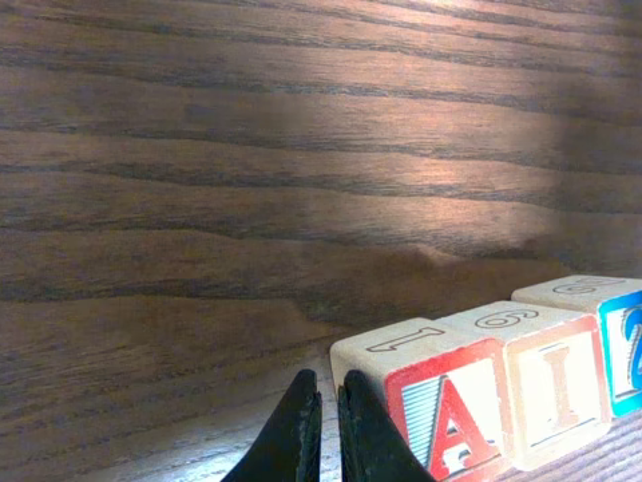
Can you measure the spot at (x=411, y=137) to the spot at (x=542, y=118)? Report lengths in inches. 2.0
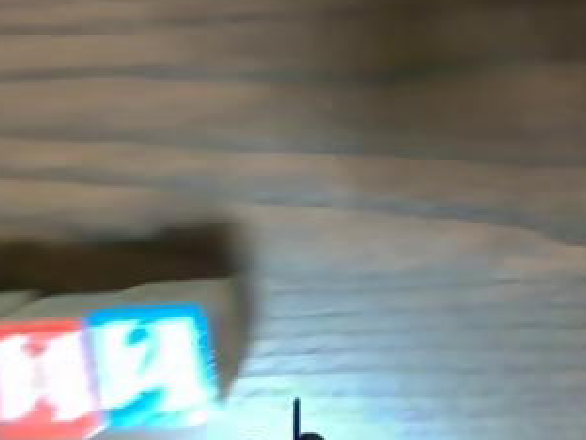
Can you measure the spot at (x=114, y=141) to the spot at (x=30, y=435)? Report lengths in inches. 3.1
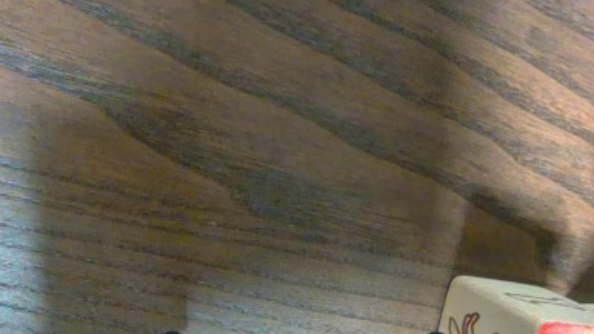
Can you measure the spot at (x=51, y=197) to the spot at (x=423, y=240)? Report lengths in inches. 3.2
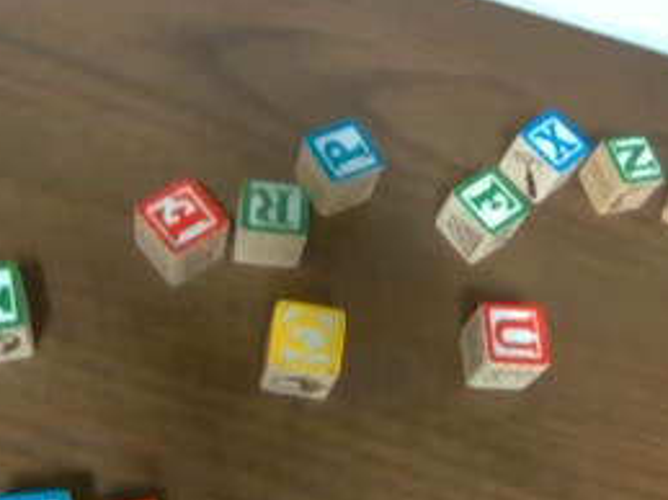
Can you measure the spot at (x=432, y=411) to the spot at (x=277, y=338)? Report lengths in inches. 3.3
